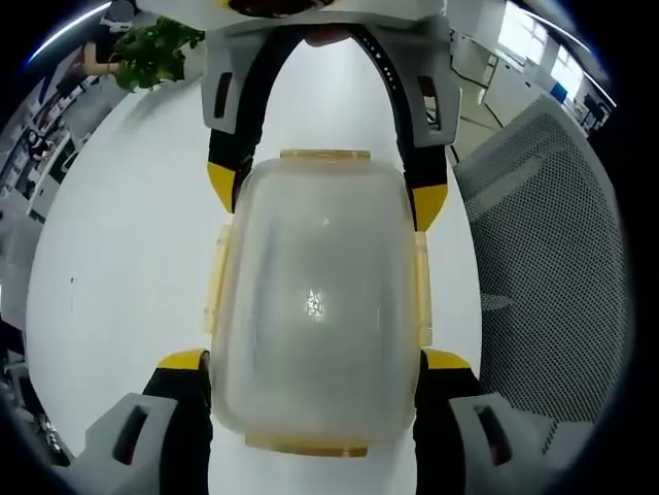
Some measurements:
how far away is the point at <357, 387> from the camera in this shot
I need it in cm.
11.4 centimetres.
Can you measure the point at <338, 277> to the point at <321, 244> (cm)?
2.5 centimetres.
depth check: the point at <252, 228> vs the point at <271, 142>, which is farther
The point at <271, 142>.
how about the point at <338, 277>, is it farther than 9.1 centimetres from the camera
Yes.
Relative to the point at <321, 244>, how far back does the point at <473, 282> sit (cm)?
2.9 centimetres.
